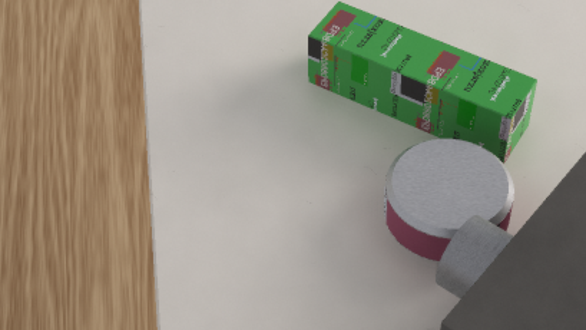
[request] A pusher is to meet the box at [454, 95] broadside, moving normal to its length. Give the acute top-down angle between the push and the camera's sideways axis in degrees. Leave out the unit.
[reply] 57
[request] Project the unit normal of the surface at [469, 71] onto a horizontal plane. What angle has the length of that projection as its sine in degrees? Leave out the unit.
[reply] 0
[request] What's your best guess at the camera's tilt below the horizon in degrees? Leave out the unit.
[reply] 49
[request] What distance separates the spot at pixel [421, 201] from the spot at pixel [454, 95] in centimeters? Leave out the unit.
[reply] 8.8
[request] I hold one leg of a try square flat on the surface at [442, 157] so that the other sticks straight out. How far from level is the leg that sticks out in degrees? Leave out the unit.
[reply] 90
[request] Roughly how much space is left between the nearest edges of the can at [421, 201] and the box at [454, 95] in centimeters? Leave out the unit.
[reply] 1.8
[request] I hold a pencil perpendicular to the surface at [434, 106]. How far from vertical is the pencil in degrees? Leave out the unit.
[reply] 90
